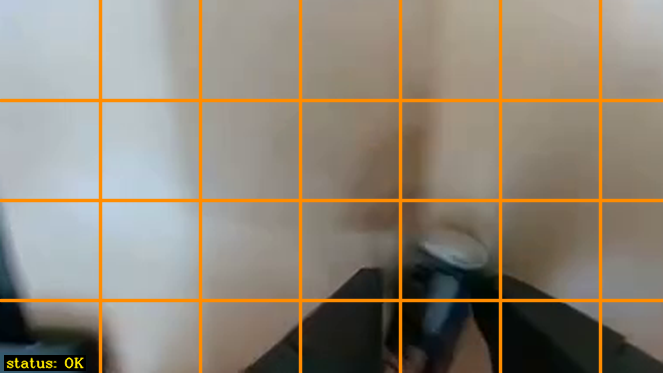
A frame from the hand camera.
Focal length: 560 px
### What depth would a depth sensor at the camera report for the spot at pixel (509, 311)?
9 centimetres

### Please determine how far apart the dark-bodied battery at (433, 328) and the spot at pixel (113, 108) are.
6 centimetres

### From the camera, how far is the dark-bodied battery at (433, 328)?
9 centimetres

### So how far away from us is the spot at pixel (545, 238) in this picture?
8 centimetres

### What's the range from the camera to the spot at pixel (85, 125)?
9 centimetres

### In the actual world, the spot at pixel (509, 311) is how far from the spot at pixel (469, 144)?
3 centimetres

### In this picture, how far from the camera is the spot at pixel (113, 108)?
9 centimetres

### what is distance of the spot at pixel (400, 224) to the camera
9 centimetres

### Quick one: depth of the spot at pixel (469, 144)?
8 centimetres

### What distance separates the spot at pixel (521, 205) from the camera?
8 centimetres

